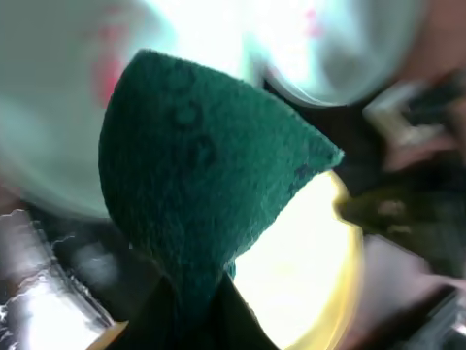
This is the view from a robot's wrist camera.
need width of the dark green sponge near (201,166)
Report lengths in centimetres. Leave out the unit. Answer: 5.5
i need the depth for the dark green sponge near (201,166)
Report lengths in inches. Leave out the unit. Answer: 3.1
